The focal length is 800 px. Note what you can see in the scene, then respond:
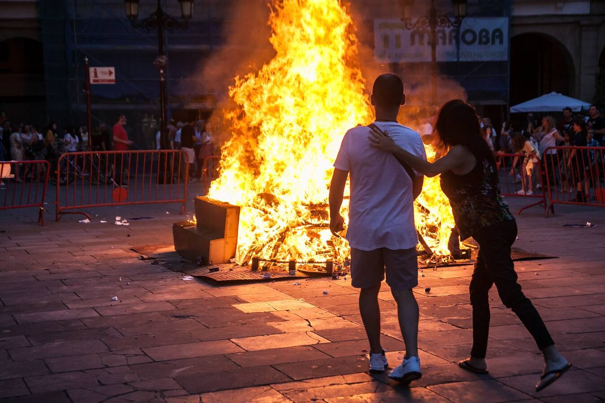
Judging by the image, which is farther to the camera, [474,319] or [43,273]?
[43,273]

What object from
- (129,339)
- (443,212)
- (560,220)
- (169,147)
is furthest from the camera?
(169,147)

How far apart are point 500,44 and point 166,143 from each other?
13.6 m

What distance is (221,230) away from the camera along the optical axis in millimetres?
9062

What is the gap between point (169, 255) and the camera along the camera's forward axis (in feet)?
32.2

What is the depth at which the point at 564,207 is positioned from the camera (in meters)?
14.8

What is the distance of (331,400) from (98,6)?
24513mm

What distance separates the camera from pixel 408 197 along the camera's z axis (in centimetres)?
487

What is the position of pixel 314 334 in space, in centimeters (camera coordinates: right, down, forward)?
(9, 100, 598)

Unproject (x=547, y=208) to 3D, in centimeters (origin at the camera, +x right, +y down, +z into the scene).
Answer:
(415, 12, 1345)

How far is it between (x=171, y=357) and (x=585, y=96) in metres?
27.4

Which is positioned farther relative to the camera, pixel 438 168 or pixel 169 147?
pixel 169 147

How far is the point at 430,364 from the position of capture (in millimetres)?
5211

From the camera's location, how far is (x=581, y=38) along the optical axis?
1178 inches

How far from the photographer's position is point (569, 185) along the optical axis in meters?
15.9

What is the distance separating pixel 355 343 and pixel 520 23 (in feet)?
87.0

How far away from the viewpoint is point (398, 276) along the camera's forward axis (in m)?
4.79

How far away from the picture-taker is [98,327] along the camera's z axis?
6320 millimetres

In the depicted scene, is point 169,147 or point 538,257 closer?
point 538,257

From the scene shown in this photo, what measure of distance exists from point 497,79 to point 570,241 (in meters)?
19.5

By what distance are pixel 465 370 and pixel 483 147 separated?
56.1 inches

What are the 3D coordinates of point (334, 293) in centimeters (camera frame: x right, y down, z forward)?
(30, 87, 751)

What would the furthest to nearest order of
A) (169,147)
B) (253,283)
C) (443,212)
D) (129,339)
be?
(169,147), (443,212), (253,283), (129,339)
